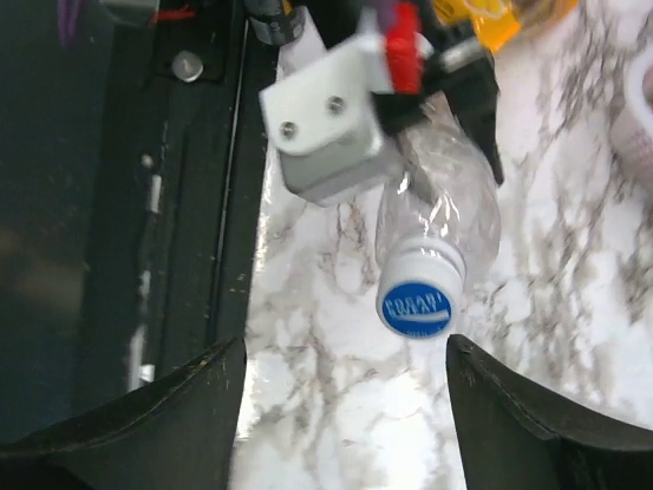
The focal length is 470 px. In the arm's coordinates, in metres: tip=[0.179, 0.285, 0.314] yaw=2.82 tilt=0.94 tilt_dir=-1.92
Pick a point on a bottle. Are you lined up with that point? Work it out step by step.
Bottle: pixel (437, 229)
Going straight down, the gripper lands at: (344, 327)
Gap right in the picture ≈ 0.036 m
Gap up in the picture ≈ 0.043 m
Picture right, in the arm's axes = (cos(yaw), sin(yaw)) = (cos(2.82), sin(2.82)) = (-0.949, 0.316)
Picture up, in the arm's axes = (-sin(yaw), cos(yaw)) = (-0.316, -0.949)
Move = gap right × picture right + gap up × picture up = 0.036 × (-0.949, 0.316) + 0.043 × (-0.316, -0.949) = (-0.048, -0.029) m
Goal = tip + move = (0.179, 0.285) + (-0.048, -0.029) = (0.131, 0.256) m
Length of the move = √((-0.048)² + (-0.029)²) = 0.056 m
Lined up (within 0.02 m)? 0.056 ≥ 0.02, so no
